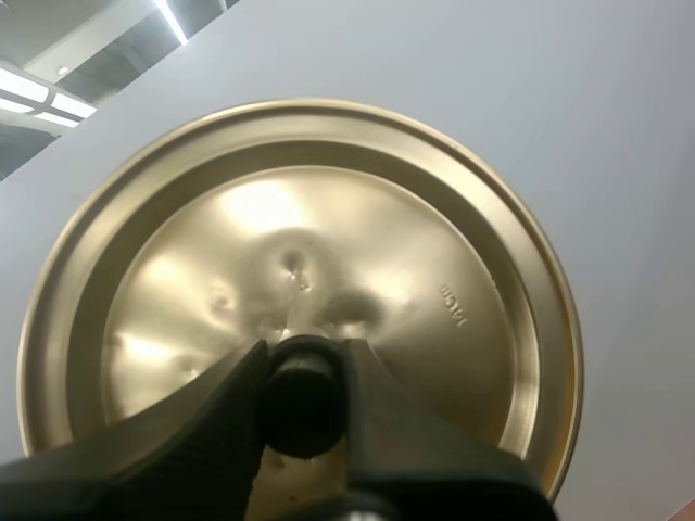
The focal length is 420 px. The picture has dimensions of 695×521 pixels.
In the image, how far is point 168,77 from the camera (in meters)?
0.335

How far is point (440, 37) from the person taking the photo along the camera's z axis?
36.2 cm

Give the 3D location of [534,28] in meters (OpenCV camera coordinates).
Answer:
(0.163, -0.210, 0.380)

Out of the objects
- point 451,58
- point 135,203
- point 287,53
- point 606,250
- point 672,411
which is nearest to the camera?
point 135,203

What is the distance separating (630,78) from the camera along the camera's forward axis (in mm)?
415

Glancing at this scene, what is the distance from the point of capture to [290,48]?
0.339 meters

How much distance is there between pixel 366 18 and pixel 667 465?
0.641 meters

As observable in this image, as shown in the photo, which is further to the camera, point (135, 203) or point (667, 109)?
point (667, 109)

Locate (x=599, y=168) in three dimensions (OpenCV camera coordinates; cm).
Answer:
(25.0, -9.3, 42.9)

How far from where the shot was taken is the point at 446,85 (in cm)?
37.2

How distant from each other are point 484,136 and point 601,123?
0.425ft

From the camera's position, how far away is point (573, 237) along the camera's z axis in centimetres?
43.9

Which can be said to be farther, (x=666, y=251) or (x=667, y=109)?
(x=666, y=251)

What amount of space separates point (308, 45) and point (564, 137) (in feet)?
0.846

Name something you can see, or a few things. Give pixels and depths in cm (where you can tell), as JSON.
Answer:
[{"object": "golden lid", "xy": [327, 240]}, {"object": "black knob", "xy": [305, 407], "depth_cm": 10.7}]

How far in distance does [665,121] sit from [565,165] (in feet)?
0.409

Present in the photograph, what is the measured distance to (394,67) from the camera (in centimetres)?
36.0

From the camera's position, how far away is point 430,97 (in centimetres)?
37.0
